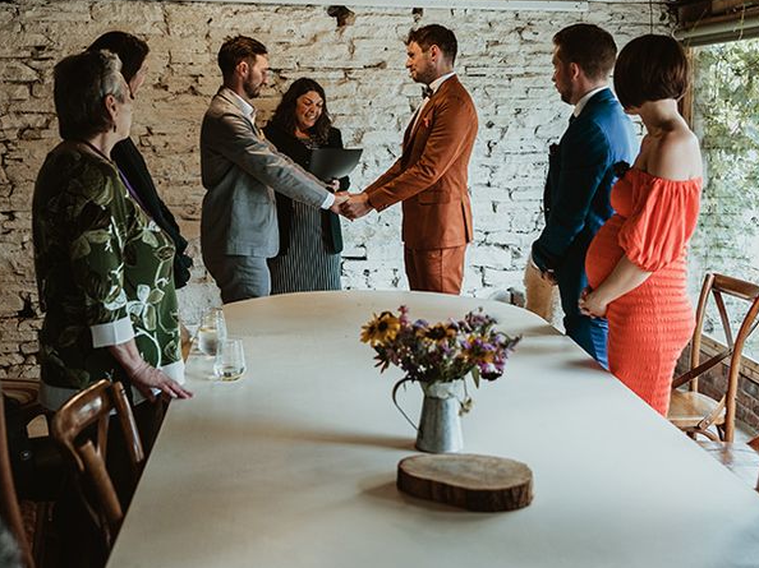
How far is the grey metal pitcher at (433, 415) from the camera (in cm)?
203.9
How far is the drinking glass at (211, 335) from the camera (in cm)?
273.0
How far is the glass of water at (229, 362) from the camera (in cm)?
262.9
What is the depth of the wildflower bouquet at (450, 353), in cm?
199.5
